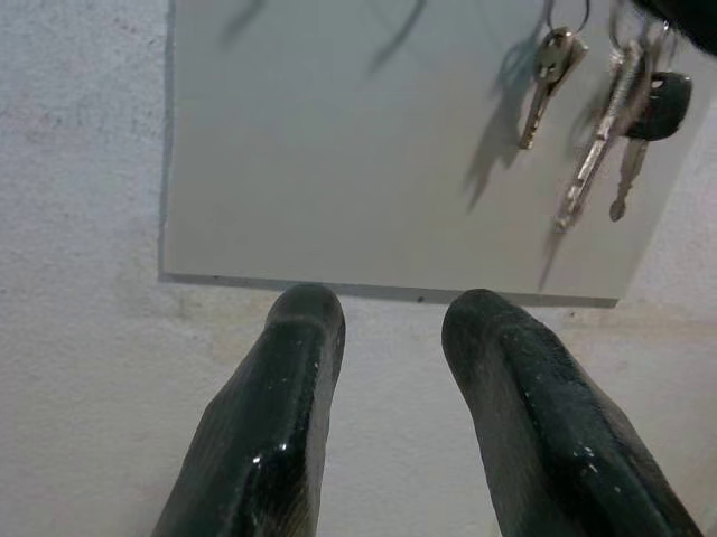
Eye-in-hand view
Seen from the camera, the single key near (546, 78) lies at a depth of 0.224 meters.
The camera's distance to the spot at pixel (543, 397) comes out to 0.063 meters.
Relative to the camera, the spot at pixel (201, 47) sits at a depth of 0.186 meters.
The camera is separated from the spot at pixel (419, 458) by 0.327 meters.
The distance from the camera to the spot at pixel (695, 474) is 0.451 meters.
